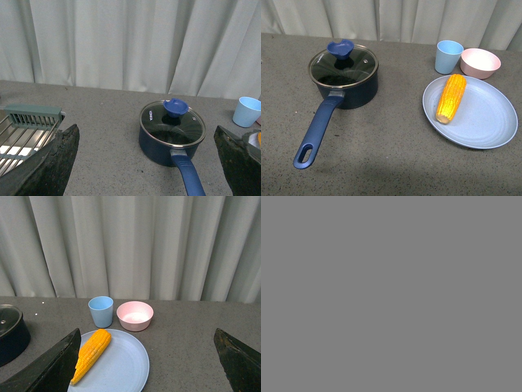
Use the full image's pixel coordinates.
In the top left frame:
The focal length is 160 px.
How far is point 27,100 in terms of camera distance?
24.21 inches

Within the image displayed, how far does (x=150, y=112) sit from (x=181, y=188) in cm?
19.2

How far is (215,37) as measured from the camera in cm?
57.5

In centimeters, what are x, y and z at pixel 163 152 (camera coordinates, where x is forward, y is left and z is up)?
(37.2, -7.6, -11.8)

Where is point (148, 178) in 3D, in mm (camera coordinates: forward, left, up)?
(377, -42, -180)

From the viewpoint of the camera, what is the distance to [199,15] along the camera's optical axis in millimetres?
520

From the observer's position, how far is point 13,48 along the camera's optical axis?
63.4 centimetres

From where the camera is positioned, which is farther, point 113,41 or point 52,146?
point 113,41

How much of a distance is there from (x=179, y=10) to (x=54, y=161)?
23.55 inches

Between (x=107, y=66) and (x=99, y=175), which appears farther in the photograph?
(x=107, y=66)

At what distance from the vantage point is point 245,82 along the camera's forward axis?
661 mm

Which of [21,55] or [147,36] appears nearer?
[147,36]

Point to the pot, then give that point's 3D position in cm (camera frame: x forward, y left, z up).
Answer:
[163, 145], at (35.9, -7.3, -9.9)

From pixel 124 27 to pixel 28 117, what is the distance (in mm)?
468

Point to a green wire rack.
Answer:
[28, 123]

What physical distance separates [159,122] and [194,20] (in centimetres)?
36.2

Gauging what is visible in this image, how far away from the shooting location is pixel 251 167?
0.071m

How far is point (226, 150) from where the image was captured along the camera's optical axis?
0.086 m

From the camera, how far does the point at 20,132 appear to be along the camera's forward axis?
0.555 metres
